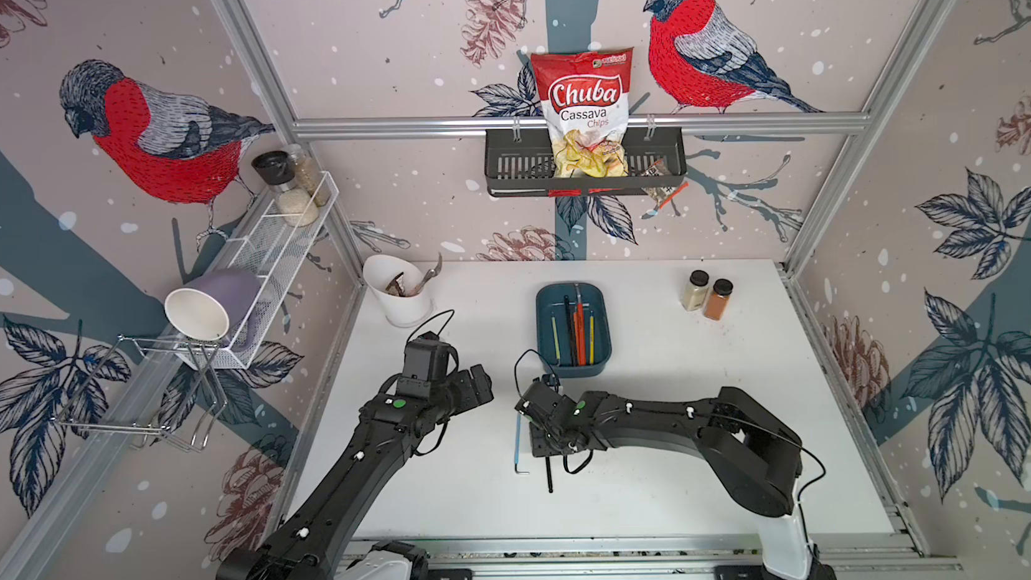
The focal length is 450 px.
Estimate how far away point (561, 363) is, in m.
1.035
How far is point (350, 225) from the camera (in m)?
1.174
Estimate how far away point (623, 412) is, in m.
0.616
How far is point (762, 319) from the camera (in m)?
1.131
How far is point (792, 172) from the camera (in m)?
1.090
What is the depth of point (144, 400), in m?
0.587
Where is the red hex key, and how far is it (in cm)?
(581, 311), 110.9 cm
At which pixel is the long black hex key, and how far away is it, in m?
(566, 297), 1.131 m
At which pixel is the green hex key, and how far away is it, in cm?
(556, 332), 109.7 cm
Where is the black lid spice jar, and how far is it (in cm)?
(277, 169), 79.1 cm
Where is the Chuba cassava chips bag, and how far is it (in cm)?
(584, 101), 82.3 cm
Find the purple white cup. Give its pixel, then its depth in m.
(216, 303), 0.617 m
